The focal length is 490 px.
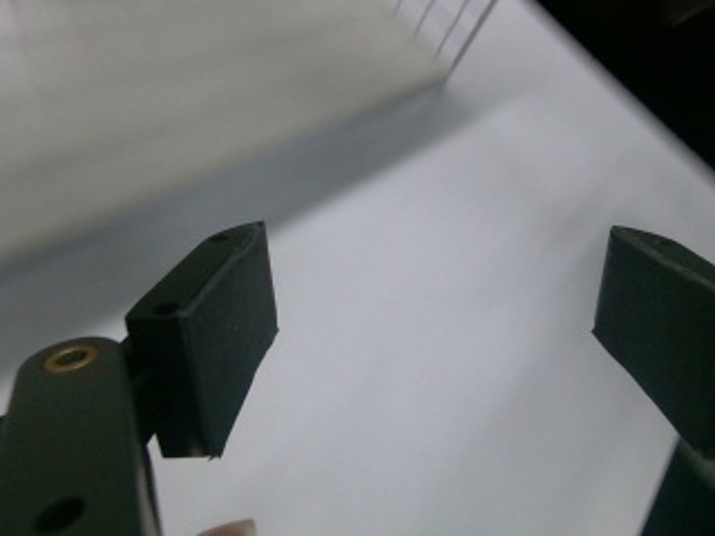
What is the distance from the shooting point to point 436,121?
1.156 feet

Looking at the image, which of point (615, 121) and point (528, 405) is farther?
point (615, 121)

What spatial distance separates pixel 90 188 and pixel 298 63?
15.5 cm

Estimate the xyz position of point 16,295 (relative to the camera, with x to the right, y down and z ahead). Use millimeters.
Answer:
(-134, 11, 205)

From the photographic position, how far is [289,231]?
26.3cm

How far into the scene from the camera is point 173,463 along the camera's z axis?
0.636 ft

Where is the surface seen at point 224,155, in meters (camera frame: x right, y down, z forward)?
(-0.070, -0.060, 0.267)

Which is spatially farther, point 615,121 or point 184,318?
point 615,121

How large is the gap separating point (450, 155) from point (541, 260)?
0.098m

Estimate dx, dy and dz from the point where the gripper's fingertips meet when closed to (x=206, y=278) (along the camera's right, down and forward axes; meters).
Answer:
(-0.040, 0.006, -0.022)

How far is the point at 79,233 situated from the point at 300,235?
0.100 metres

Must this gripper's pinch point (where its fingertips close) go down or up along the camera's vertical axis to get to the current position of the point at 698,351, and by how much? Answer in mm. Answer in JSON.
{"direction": "down", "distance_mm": 19}

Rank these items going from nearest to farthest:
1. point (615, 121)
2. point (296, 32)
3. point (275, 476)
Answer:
point (275, 476) < point (296, 32) < point (615, 121)

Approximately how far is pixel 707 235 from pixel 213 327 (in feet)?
1.582

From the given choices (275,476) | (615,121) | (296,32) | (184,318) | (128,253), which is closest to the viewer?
(184,318)

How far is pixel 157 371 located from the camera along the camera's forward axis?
0.077 meters

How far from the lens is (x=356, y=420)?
0.741 ft

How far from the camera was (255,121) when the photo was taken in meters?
0.285

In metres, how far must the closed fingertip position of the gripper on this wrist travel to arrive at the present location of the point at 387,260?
0.170

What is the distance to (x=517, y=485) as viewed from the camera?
235 mm

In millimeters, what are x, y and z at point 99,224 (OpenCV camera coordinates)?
(-115, -20, 230)

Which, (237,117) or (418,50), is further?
(418,50)

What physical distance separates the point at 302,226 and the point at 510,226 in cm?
14.8

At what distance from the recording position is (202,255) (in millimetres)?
93

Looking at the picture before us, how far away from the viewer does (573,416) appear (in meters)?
0.267

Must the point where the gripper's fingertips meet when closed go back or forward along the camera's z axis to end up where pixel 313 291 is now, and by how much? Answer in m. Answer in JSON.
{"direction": "forward", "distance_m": 0.144}

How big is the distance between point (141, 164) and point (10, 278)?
0.075 meters
